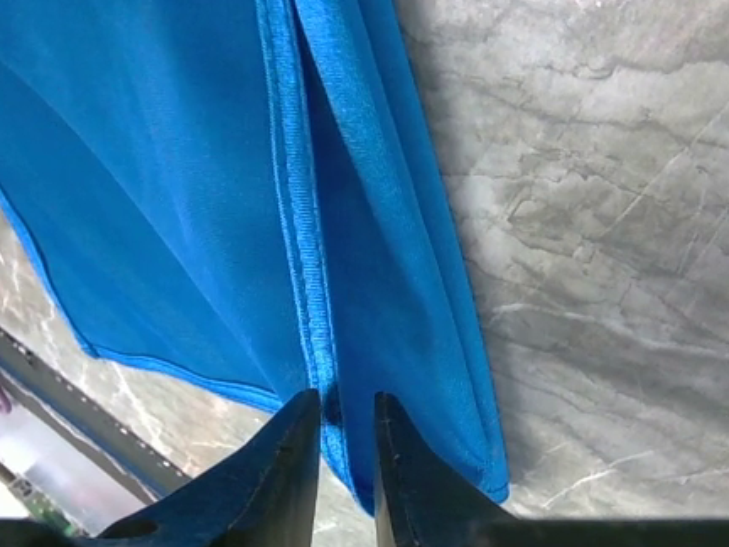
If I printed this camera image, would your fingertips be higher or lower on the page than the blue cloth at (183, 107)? Lower.
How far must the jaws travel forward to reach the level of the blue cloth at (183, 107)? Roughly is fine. 7 cm.
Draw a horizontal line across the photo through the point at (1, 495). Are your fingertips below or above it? Above.
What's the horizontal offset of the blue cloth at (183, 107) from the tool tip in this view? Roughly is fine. Left 4 cm.
